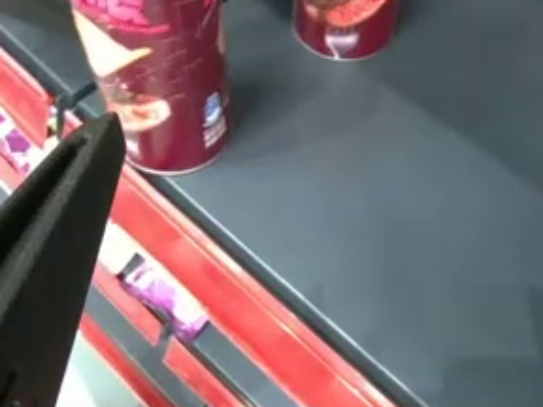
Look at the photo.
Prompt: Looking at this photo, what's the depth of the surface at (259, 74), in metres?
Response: About 0.374 m

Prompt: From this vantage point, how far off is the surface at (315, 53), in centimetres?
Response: About 38.2 cm

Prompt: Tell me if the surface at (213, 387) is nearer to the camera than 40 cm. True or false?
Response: False

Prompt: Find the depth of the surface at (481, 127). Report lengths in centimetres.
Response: About 35.2 cm

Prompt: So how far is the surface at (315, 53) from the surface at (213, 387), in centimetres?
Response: About 43.8 cm

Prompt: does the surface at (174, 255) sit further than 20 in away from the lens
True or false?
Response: False

